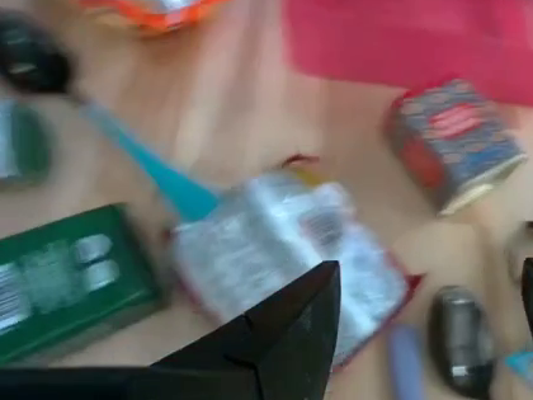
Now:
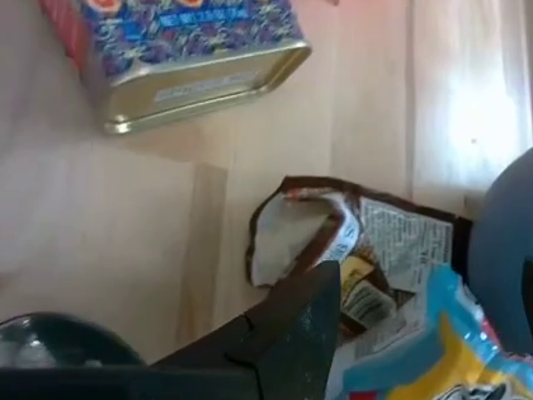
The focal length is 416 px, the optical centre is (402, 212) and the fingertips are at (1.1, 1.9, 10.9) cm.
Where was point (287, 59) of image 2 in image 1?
[512, 164]
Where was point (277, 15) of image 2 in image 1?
[509, 145]
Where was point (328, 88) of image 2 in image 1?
[526, 175]
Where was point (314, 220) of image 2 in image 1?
out of view
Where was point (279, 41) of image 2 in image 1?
[513, 156]
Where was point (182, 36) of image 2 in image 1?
[477, 164]
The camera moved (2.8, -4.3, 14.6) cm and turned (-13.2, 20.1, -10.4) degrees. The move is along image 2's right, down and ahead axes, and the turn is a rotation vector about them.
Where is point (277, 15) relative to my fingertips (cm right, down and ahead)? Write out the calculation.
Same point in image 1: (509, 145)
Lens distortion: small
With the camera's turn undone = (509, 145) rotated by (13.2, -20.1, 10.4) degrees = (382, 53)
Parallax in x = 382 − 277 = 105 px
Pixels from centre = 382 − 402 = -20 px
Depth = (focal length × move right − pixels from centre × move ahead) / parallax = (416 × 2.8 − (-20) × 14.6) / 105 = (1164.8 − (-292)) / 105 = 1456.8 / 105 = 13.9 cm
Right of the camera = (x − centre x) × depth / focal length = (277 − 402) × 13.9 / 416 = -4.2 cm
Down from the camera = (y − centre y) × depth / focal length = (15 − 212) × 13.9 / 416 = -6.6 cm
From the fingertips = (right, down, depth) − fingertips = (-4.2, -6.6, 13.9) − (1.1, 1.9, 10.9) = (-5.3, -8.5, 3.0) cm
Between the fingers? no
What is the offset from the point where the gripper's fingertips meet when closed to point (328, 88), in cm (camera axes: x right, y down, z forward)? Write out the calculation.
Same point in image 1: (526, 175)
Lens distortion: small
With the camera's turn undone = (526, 175) rotated by (13.2, -20.1, 10.4) degrees = (392, 88)
Parallax in x = 392 − 328 = 64 px
Pixels from centre = 392 − 402 = -10 px
Depth = (focal length × move right − pixels from centre × move ahead) / parallax = (416 × 2.8 − (-10) × 14.6) / 64 = (1164.8 − (-146)) / 64 = 1310.8 / 64 = 20.5 cm
Right of the camera = (x − centre x) × depth / focal length = (328 − 402) × 20.5 / 416 = -3.6 cm
Down from the camera = (y − centre y) × depth / focal length = (88 − 212) × 20.5 / 416 = -6.1 cm
From the fingertips = (right, down, depth) − fingertips = (-3.6, -6.1, 20.5) − (1.1, 1.9, 10.9) = (-4.7, -8.0, 9.6) cm
Between the fingers? no
